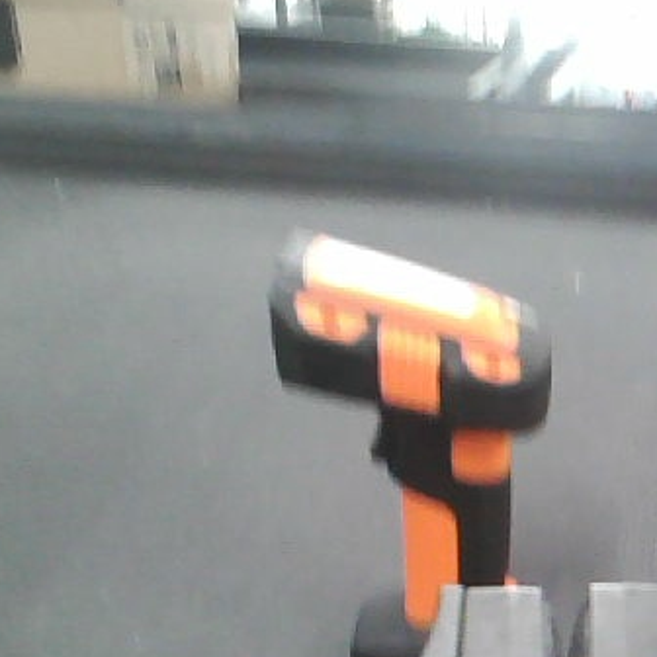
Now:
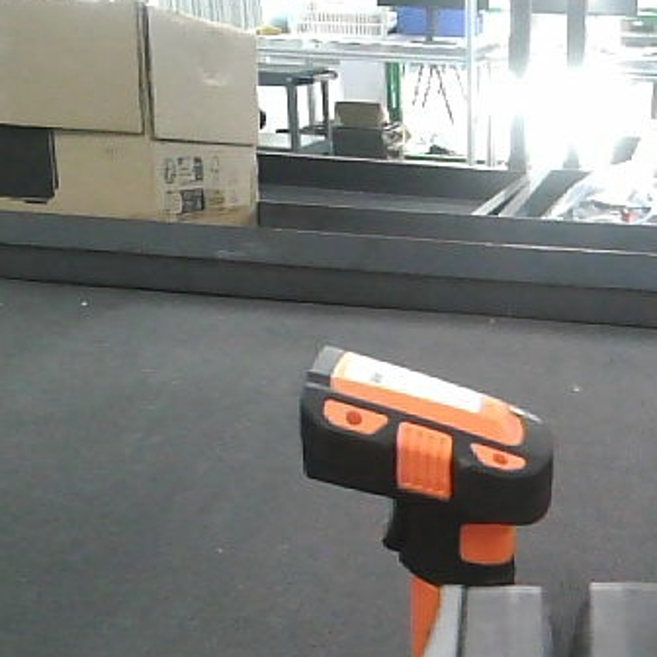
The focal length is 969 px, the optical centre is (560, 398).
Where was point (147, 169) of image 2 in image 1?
[118, 43]
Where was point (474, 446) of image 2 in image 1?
[464, 355]
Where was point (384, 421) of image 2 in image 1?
[367, 331]
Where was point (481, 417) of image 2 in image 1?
[473, 321]
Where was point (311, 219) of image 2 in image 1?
[296, 99]
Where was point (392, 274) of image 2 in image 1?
[381, 160]
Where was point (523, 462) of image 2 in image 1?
[518, 374]
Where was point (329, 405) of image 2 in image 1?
[306, 314]
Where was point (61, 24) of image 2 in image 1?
out of view
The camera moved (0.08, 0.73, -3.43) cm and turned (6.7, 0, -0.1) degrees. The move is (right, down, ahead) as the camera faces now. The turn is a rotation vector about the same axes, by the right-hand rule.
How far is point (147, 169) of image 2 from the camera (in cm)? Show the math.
Same point in image 1: (118, 43)
Lens distortion: small
With the camera's turn undone = (118, 43) rotated by (-6.7, 0, 0.1) degrees = (134, 166)
Parallax in x = 134 - 147 = -13 px
Pixels from centre = 134 - 560 = -426 px
Depth = (focal length · move right - pixels from centre · move ahead) / parallax = (969 · 0.08 - (-426) · (-3.43)) / (-13) = (77.52 - 1461.18) / (-13) = -1383.66 / (-13) = 106.4 cm
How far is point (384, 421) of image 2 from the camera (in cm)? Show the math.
Same point in image 1: (367, 331)
Lens distortion: small
With the camera's turn undone = (367, 331) rotated by (-6.7, 0, 0.1) degrees = (367, 444)
Parallax in y = 444 - 421 = 23 px
Pixels from centre = 444 - 398 = 46 px
Depth = (focal length · move down - pixels from centre · move ahead) / parallax = (969 · 0.73 - 46 · (-3.43)) / 23 = (707.37 - (-157.78)) / 23 = 865.15 / 23 = 37.6 cm
